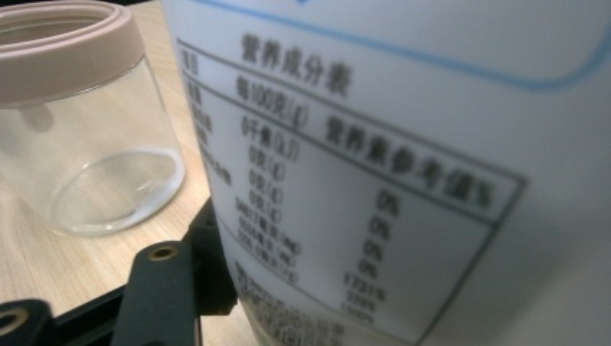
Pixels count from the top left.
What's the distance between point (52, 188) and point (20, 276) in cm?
4.8cm.

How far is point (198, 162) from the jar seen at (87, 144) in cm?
7.5cm.

